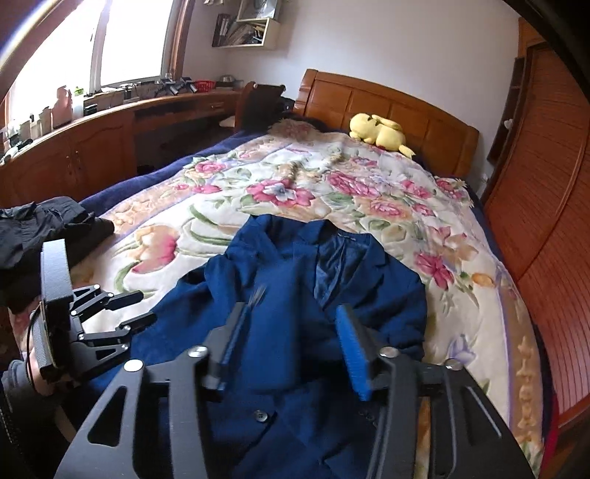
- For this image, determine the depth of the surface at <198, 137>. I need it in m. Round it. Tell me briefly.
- Roughly 1.3 m.
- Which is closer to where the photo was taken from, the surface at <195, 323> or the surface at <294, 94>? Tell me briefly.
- The surface at <195, 323>, I think.
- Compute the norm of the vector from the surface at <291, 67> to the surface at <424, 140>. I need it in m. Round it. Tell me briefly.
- I'd say 1.2 m.
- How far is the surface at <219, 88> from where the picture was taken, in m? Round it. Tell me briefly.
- Somewhere near 1.5 m.
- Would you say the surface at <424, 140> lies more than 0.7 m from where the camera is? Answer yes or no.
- yes
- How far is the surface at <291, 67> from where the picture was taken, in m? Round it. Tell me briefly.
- Around 1.4 m.
